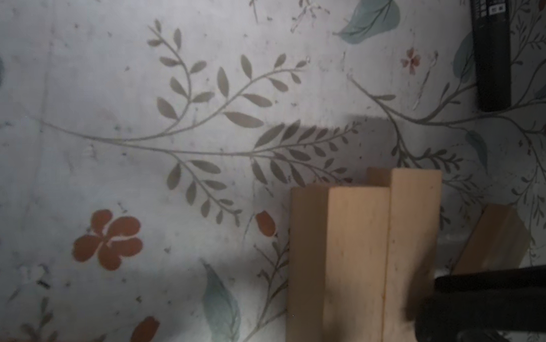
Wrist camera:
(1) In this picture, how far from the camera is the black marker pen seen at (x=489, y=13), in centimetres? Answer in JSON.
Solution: {"answer_cm": 14.9}
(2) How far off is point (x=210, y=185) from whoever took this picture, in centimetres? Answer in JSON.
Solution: {"answer_cm": 11.5}
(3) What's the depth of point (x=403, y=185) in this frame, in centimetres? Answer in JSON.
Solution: {"answer_cm": 11.1}
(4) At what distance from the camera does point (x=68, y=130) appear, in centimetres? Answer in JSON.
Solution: {"answer_cm": 10.0}
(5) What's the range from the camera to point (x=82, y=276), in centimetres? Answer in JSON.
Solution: {"answer_cm": 10.2}
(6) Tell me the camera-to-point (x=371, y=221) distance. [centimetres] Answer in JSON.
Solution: {"answer_cm": 10.6}
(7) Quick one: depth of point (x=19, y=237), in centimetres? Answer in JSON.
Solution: {"answer_cm": 9.7}
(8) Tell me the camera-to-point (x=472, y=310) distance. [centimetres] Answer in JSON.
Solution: {"answer_cm": 9.6}
